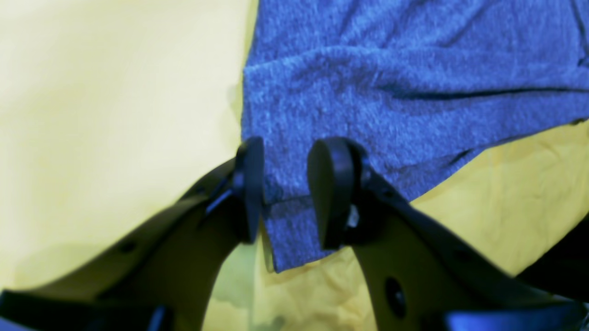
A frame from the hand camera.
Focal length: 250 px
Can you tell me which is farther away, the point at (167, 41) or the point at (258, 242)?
The point at (258, 242) is deeper.

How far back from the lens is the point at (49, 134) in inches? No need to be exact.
Maybe 5 inches.

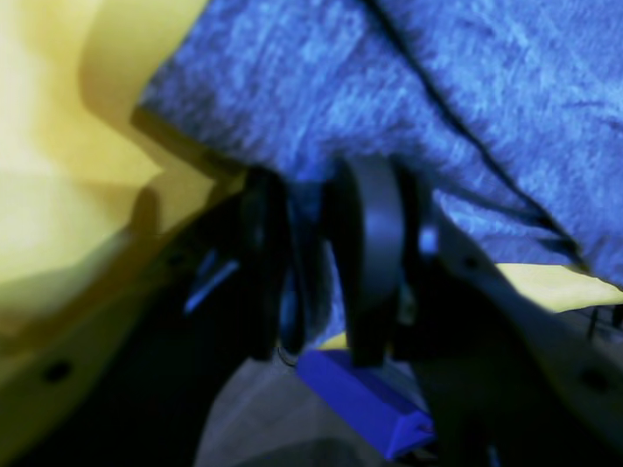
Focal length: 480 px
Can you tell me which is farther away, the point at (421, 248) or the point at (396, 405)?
The point at (396, 405) is deeper.

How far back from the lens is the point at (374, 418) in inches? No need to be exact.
Maybe 15 inches.

